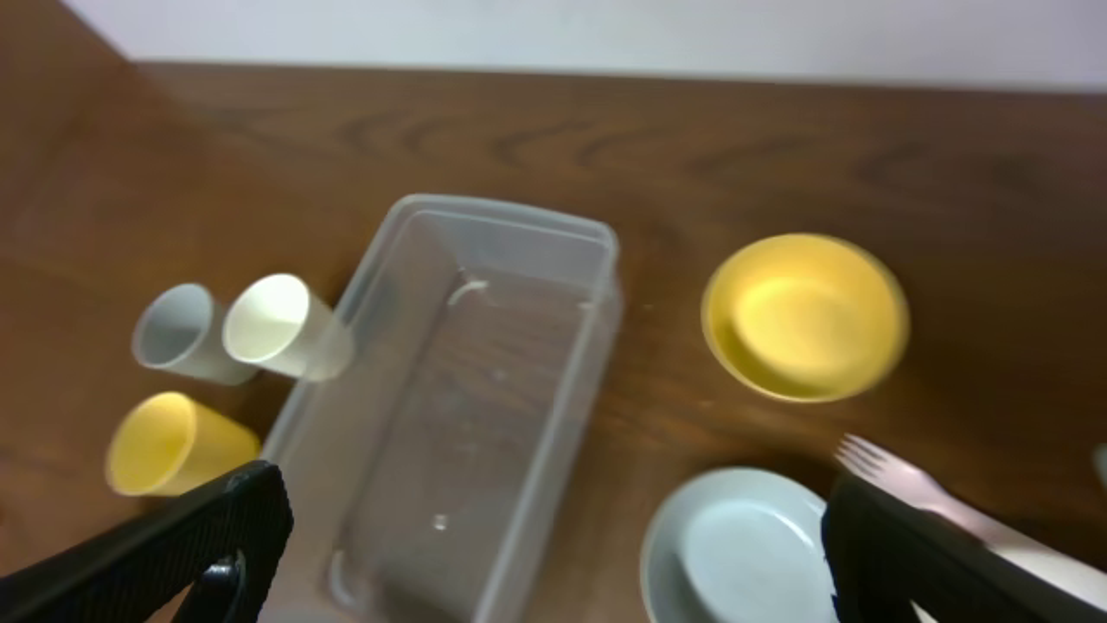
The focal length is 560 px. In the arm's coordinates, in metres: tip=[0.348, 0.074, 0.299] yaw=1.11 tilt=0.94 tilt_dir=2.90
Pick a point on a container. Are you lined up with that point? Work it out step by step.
Container: at (421, 447)
Where the gripper would land, going straight down: (691, 578)
Gap right in the picture ≈ -0.200 m
Gap up in the picture ≈ 0.096 m
Picture right, in the arm's axes = (cos(yaw), sin(yaw)) = (cos(1.11), sin(1.11)) = (0.445, 0.896)
Picture up, in the arm's axes = (-sin(yaw), cos(yaw)) = (-0.896, 0.445)
Move = gap right * picture right + gap up * picture up = -0.200 * (0.445, 0.896) + 0.096 * (-0.896, 0.445) = (-0.175, -0.136) m
Goal = tip + move = (0.348, 0.074) + (-0.175, -0.136) = (0.173, -0.062) m
Distance to move = sqrt((-0.175)^2 + (-0.136)^2) = 0.222 m
Lined up (within 0.02 m)? 0.222 >= 0.02, so no
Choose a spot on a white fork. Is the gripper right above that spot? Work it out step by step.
White fork: at (867, 459)
Where the gripper would land, going straight down: (691, 578)
Gap right in the picture ≈ 0.117 m
Gap up in the picture ≈ 0.067 m
Picture right, in the arm's axes = (cos(yaw), sin(yaw)) = (cos(1.11), sin(1.11)) = (0.445, 0.896)
Picture up, in the arm's axes = (-sin(yaw), cos(yaw)) = (-0.896, 0.445)
Move = gap right * picture right + gap up * picture up = 0.117 * (0.445, 0.896) + 0.067 * (-0.896, 0.445) = (-0.008, 0.135) m
Goal = tip + move = (0.348, 0.074) + (-0.008, 0.135) = (0.340, 0.209) m
Distance to move = sqrt((-0.008)^2 + 0.135^2) = 0.135 m
Lined up (within 0.02 m)? 0.135 >= 0.02, so no
